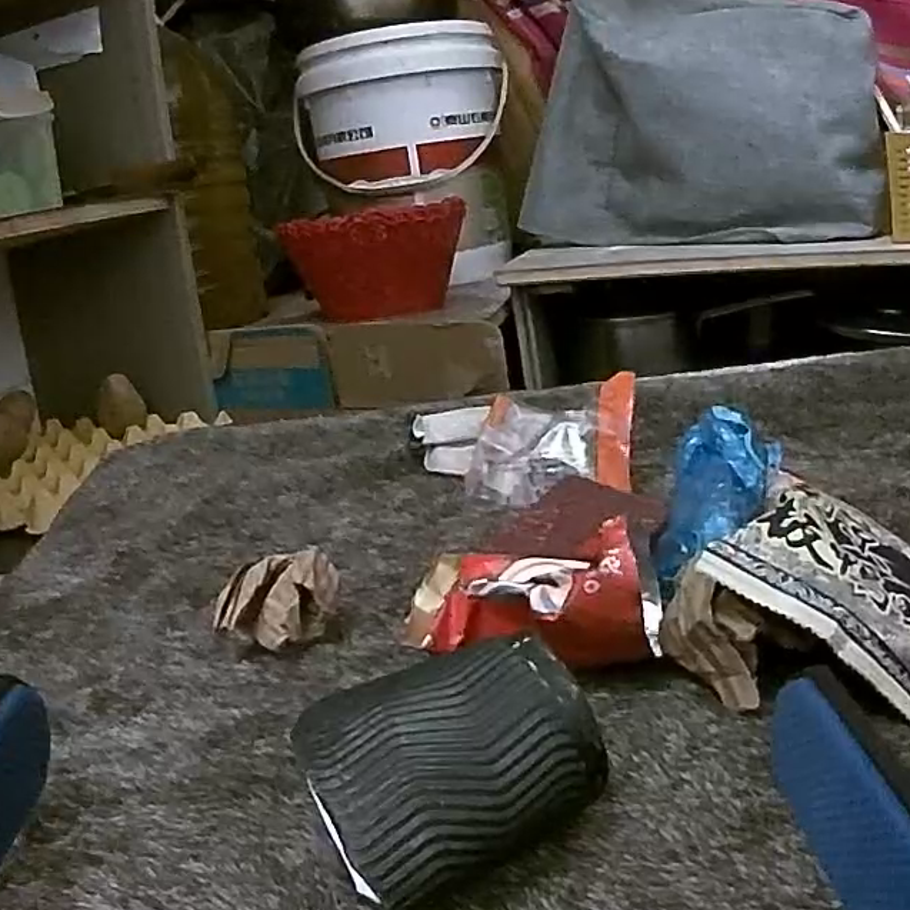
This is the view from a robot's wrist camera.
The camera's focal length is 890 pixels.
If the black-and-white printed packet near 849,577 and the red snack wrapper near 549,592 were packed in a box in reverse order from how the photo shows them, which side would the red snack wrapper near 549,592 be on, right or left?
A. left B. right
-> B
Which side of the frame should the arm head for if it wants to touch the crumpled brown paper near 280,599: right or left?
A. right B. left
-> B
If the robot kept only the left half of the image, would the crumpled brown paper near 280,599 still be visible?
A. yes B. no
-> A
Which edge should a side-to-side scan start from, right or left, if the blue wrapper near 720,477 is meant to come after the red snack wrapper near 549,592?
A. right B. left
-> B
